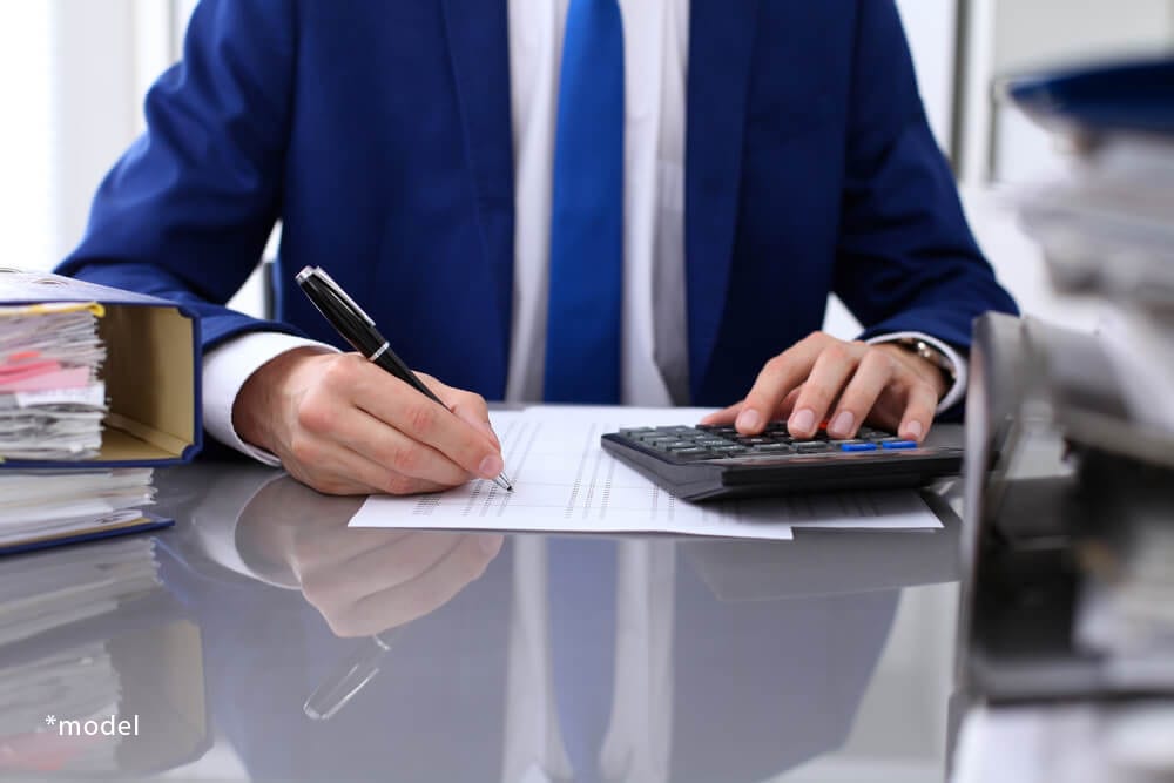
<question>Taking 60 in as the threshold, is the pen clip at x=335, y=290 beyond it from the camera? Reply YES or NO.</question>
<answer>NO.</answer>
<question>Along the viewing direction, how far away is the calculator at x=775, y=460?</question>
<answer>71.6 cm.</answer>
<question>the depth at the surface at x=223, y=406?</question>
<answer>81.8 cm.</answer>
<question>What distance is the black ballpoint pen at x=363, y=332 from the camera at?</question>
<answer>76.6 cm.</answer>
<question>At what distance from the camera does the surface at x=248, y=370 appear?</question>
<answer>81.7 cm.</answer>
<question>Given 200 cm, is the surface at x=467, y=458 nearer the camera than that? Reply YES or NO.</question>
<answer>YES.</answer>
